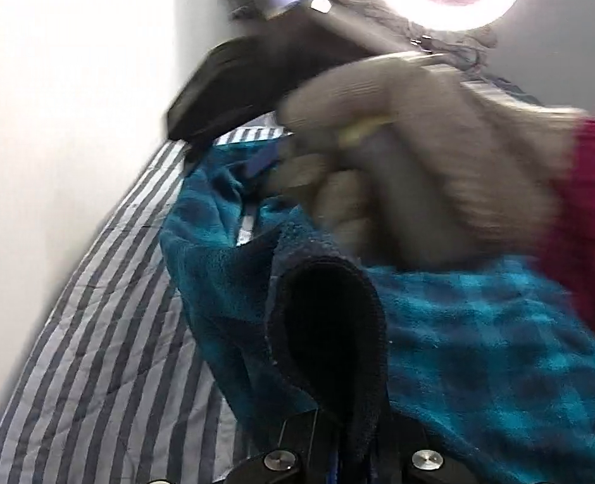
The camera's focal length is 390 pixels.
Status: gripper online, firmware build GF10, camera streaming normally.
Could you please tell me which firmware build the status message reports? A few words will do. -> Firmware build GF10
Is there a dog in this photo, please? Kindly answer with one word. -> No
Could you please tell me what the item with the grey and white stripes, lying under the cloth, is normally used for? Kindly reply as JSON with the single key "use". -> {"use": "sleeping or resting on"}
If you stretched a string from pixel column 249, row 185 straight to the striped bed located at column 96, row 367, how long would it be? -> Around 266 mm
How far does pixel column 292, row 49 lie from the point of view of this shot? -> Around 167 mm
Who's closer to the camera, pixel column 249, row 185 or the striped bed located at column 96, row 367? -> The striped bed located at column 96, row 367
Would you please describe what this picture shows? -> A blurry gloved hand holds a dark device above a blue checked cloth that is draped over a striped bed and bunched up near the gripper, next to a pale wall.
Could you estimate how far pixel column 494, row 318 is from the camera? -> Around 293 mm
